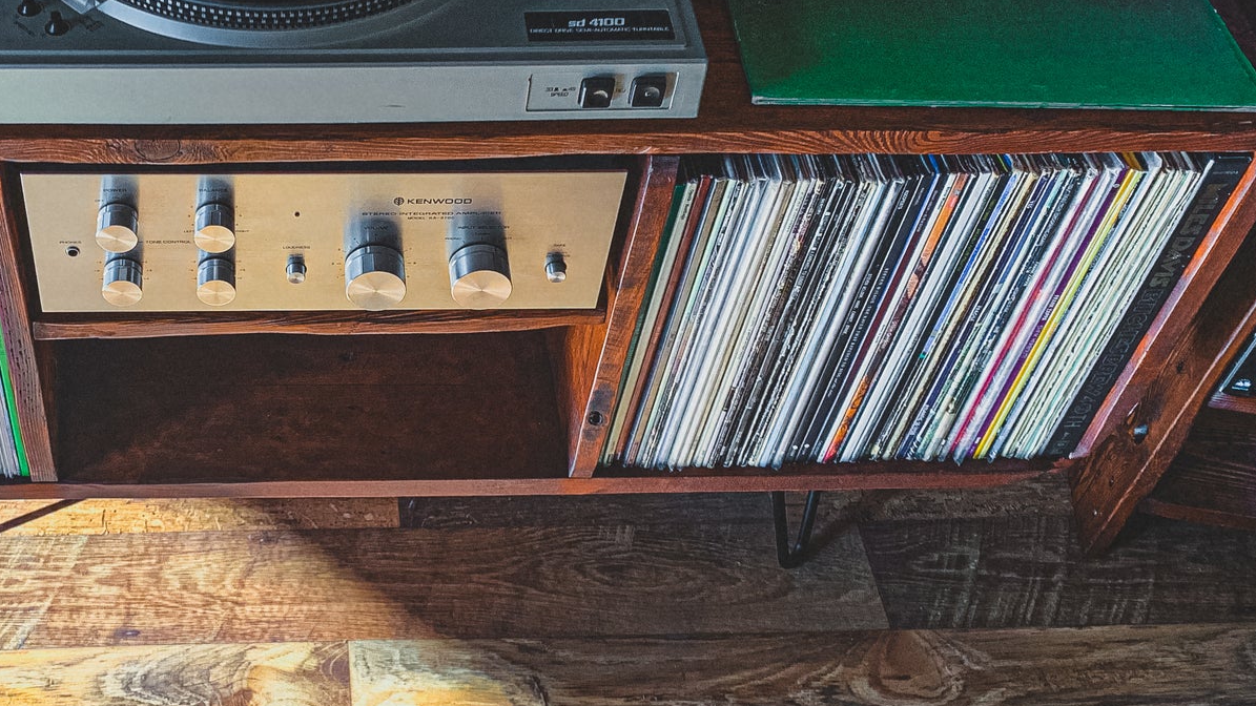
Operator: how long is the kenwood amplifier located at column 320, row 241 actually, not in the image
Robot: close to 37 centimetres
